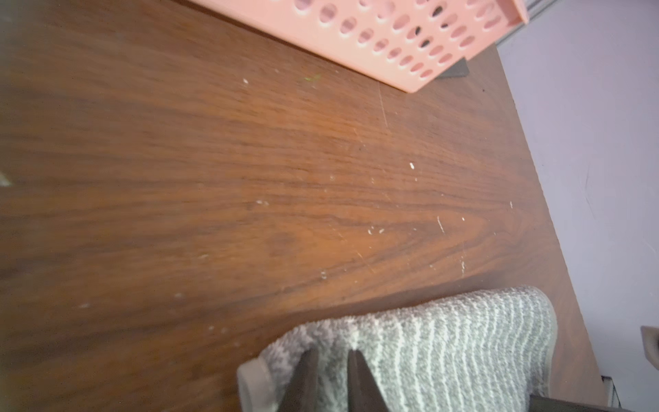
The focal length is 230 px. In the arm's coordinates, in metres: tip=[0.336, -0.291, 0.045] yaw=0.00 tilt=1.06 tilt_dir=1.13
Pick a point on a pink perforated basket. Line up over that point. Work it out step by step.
Pink perforated basket: at (399, 40)
Spot straight below the gripper: (327, 348)
Offset right in the picture ≈ 0.022 m
Offset up in the picture ≈ 0.159 m
Picture right, in the arm's axes = (cos(yaw), sin(yaw)) = (cos(0.00), sin(0.00)) = (1.000, 0.000)
Picture up, in the arm's axes = (-sin(yaw), cos(yaw)) = (0.000, 1.000)
Move = offset right × picture right + offset up × picture up = 0.022 × (1.000, 0.000) + 0.159 × (0.000, 1.000) = (0.022, 0.159) m
Goal = tip + move = (0.336, -0.291) + (0.022, 0.159) = (0.358, -0.132) m
Length of the move = √(0.022² + 0.159²) = 0.161 m
Lined up already (within 0.02 m)? 0.161 ≥ 0.02, so no
